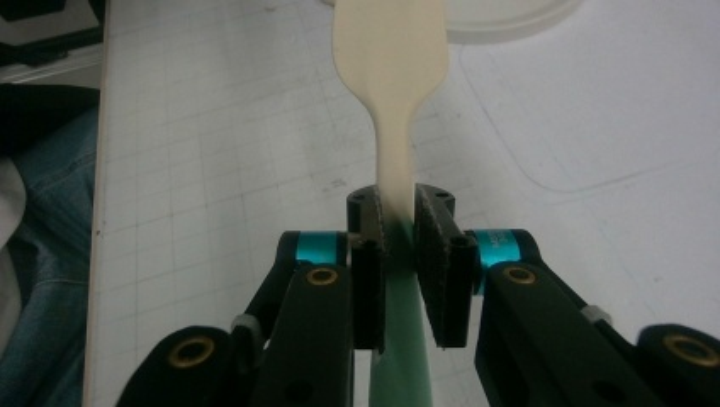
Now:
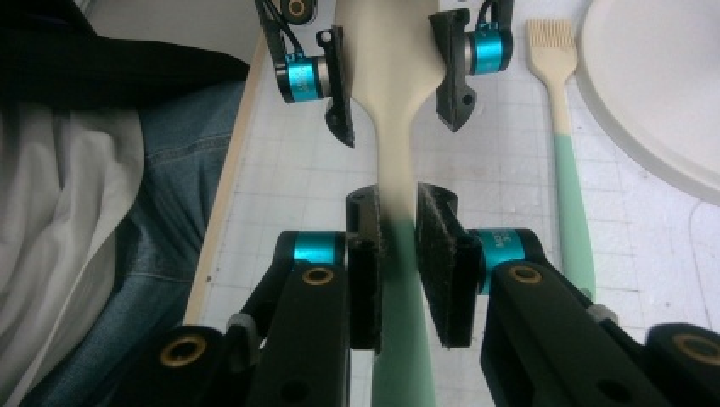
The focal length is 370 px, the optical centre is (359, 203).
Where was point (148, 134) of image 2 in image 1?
[25, 170]
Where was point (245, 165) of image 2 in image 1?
[108, 141]
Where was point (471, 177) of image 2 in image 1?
[294, 86]
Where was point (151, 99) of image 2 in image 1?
[19, 139]
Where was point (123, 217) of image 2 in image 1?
[11, 236]
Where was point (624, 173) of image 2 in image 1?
hidden
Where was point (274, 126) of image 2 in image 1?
[127, 105]
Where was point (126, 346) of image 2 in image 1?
[50, 353]
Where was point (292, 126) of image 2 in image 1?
[143, 100]
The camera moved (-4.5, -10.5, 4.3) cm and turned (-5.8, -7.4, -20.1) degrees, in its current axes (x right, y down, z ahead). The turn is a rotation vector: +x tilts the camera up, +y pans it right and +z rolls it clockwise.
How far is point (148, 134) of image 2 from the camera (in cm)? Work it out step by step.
Same point in image 1: (25, 170)
Lens distortion: small
Corrected for the turn = (25, 170) rotated by (5.8, 7.4, 20.1) degrees = (129, 40)
Parallax in y = 40 − 134 = -94 px
Pixels from centre = 40 − 203 = -163 px
Depth = (focal length × move down − pixels from centre × move ahead) ÷ parallax = (370 × (-10.5) − (-163) × 4.3) ÷ (-94) = (-3885 − (-700.9)) ÷ (-94) = -3184.1 ÷ (-94) = 33.9 cm
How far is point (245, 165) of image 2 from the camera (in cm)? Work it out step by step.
Same point in image 1: (108, 141)
Lens distortion: small
Corrected for the turn = (108, 141) rotated by (5.8, 7.4, 20.1) degrees = (205, 36)
Parallax in y = 36 − 165 = -129 px
Pixels from centre = 36 − 203 = -167 px
Depth = (focal length × move down − pixels from centre × move ahead) ÷ parallax = (370 × (-10.5) − (-167) × 4.3) ÷ (-129) = (-3885 − (-718.1)) ÷ (-129) = -3166.9 ÷ (-129) = 24.5 cm
